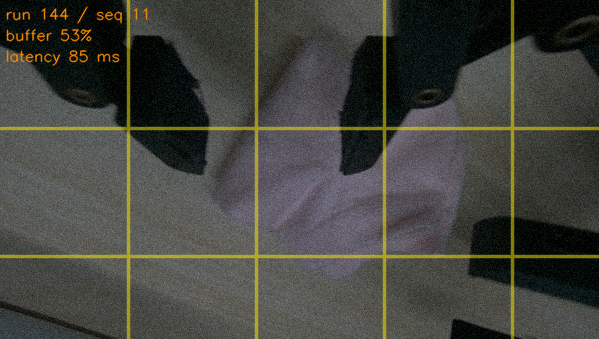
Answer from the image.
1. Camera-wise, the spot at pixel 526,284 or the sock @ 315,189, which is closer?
the spot at pixel 526,284
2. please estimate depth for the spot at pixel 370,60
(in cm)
6.5 centimetres
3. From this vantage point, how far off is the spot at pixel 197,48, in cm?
12.1 centimetres
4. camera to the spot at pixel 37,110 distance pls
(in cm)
12.2 centimetres
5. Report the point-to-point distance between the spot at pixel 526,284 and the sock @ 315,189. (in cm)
8.3 centimetres
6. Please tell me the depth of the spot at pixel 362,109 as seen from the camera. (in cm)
6.6 centimetres
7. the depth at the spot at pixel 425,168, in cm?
14.3 centimetres
